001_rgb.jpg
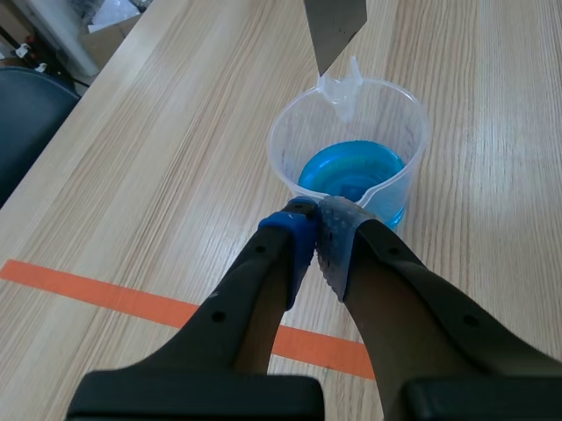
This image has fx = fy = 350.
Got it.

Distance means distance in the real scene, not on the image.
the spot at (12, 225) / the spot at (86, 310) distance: 6.5 inches
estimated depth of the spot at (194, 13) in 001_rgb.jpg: 20.0 inches
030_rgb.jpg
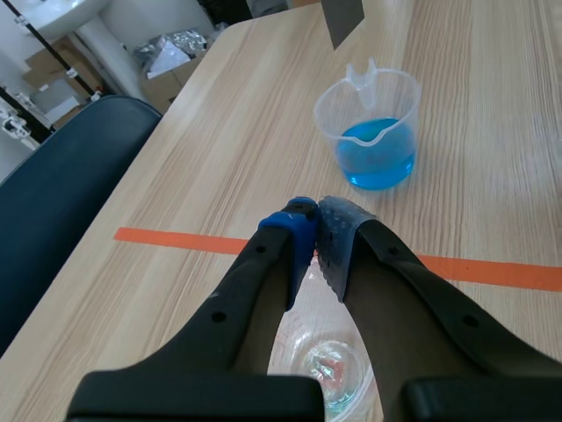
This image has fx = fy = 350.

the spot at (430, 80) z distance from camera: 16.5 inches
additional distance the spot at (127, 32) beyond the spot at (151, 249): 65.0 inches
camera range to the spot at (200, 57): 80.0 inches
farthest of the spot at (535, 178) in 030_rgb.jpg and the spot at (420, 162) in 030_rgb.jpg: the spot at (420, 162) in 030_rgb.jpg
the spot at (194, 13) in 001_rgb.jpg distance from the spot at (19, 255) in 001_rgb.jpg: 15.8 inches
